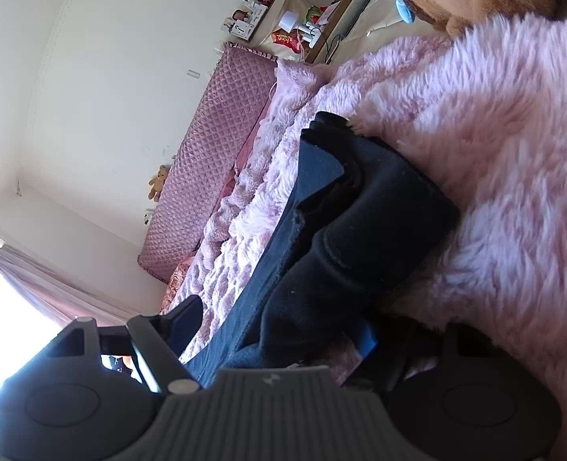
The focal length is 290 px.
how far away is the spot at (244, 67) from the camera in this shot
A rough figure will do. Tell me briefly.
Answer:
The spot at (244, 67) appears at a camera distance of 6ft.
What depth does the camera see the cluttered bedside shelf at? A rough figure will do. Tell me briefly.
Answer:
From the viewpoint of this photo, the cluttered bedside shelf is 4ft away.
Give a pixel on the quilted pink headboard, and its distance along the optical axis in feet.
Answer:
(212, 149), 6ft
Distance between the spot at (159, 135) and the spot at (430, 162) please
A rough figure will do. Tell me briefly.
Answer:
Measured in 3D, the distance from the spot at (159, 135) to the spot at (430, 162) is 8ft.
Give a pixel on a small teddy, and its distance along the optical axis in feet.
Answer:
(158, 182), 7ft
